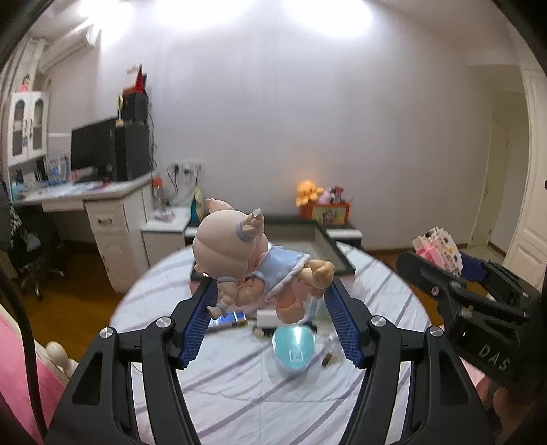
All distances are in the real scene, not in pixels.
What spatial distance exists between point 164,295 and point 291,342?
22.3 centimetres

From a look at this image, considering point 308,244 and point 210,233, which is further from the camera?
point 308,244

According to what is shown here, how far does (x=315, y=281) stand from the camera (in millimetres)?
95

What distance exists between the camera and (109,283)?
1179 millimetres

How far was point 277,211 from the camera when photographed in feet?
5.113

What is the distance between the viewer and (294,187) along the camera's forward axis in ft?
4.910

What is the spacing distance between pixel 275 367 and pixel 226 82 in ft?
4.942

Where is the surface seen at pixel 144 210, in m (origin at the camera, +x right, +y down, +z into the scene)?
(-0.786, -0.095, 1.172)

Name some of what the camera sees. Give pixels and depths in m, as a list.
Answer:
- doll figurine (255, 260): 0.107 m

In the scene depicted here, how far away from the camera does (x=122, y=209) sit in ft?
2.981

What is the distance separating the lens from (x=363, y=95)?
126.0cm

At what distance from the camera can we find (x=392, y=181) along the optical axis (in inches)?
60.97

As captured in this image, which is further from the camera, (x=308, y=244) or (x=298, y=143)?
(x=298, y=143)

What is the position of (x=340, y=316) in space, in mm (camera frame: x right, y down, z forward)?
(33, 41, 85)

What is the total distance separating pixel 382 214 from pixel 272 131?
3.799 feet

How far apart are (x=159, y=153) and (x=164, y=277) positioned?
125.9cm

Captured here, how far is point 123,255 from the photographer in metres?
1.019

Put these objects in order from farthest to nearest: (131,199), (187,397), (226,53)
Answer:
(226,53) > (131,199) > (187,397)
